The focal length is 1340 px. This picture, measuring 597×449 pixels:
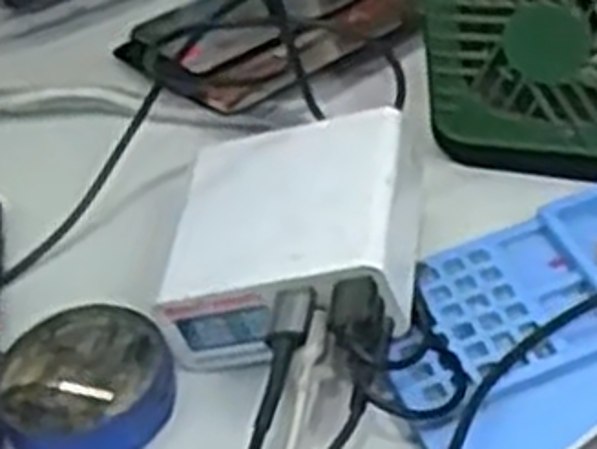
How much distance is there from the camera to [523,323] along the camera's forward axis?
18.86 inches

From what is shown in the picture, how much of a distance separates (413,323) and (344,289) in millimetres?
34

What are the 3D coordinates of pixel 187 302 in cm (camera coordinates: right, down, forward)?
(-3.9, 2.7, 47.6)

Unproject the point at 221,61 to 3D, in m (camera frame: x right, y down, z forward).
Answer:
(-0.035, -0.076, 0.619)

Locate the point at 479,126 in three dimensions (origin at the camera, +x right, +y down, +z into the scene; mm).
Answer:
(73, -40, 541)

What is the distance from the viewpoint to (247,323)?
48.0 cm

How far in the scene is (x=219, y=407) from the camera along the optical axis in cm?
48.9

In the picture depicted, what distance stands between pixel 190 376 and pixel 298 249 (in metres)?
0.068

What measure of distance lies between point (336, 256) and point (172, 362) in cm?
7.7

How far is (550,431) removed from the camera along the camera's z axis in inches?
17.36

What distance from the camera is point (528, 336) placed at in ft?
1.553

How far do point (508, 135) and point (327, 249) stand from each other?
0.381 ft

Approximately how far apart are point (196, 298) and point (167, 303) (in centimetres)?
1.1

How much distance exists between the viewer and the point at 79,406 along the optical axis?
478 mm

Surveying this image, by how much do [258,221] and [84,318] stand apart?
78mm

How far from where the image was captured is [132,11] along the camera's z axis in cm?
70.0

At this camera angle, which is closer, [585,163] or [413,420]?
[413,420]

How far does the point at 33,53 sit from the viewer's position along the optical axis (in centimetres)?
68.5

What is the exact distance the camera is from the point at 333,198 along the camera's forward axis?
1.574 ft
